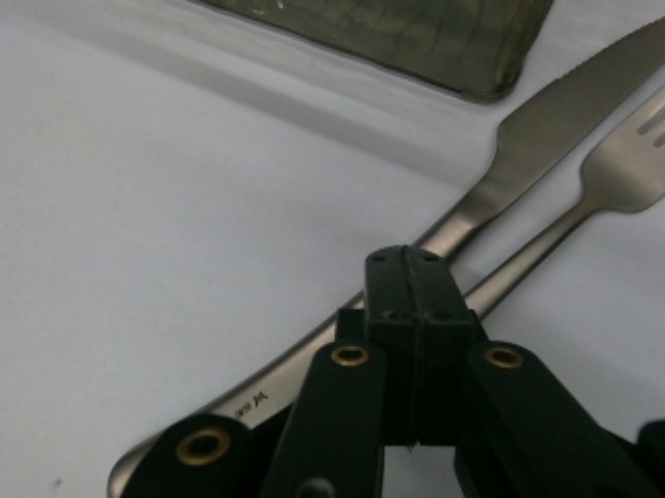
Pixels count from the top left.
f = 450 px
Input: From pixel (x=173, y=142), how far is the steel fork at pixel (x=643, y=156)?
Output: ~5.4 inches
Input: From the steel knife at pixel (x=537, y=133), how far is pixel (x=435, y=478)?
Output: ~3.8 inches
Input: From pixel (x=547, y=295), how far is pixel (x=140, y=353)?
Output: ~4.2 inches
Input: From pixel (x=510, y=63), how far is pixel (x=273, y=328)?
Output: ~4.2 inches
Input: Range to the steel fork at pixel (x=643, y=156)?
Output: ~4.9 inches
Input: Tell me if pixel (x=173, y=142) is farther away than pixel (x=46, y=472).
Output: yes
